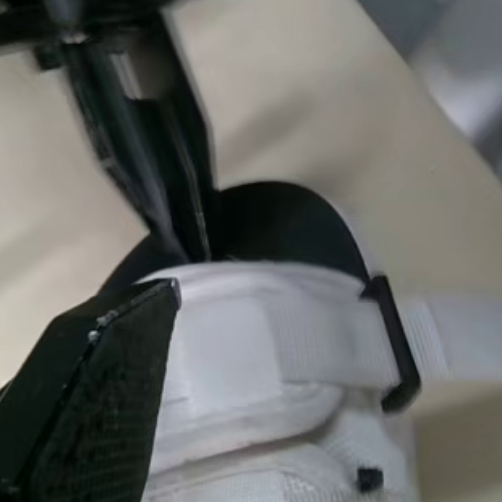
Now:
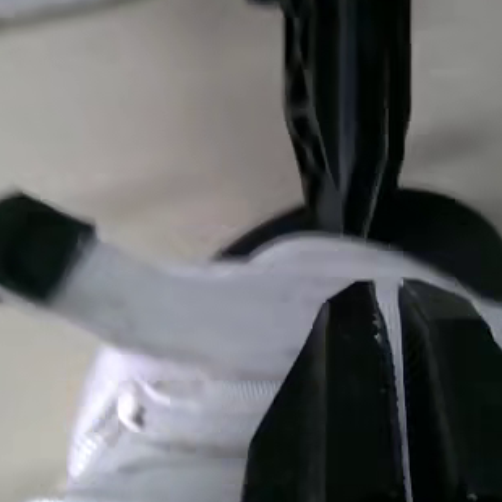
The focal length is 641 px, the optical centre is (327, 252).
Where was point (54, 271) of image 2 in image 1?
moved
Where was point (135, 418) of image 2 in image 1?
hidden
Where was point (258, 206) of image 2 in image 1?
[114, 236]
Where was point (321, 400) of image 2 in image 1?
on the gripper
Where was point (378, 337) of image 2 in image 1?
on the gripper
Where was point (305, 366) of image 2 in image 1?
on the gripper
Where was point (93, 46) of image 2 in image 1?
out of view
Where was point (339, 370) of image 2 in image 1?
on the gripper
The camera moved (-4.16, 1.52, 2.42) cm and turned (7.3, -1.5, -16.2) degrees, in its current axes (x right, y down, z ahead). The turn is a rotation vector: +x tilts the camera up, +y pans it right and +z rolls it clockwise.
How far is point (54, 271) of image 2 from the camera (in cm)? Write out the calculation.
Match in image 1: it moved, so can't triangulate
Depth ≈ 7.7 cm
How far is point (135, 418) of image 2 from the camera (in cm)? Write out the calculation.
Match in image 1: hidden, so can't triangulate
Depth ≈ 10.0 cm
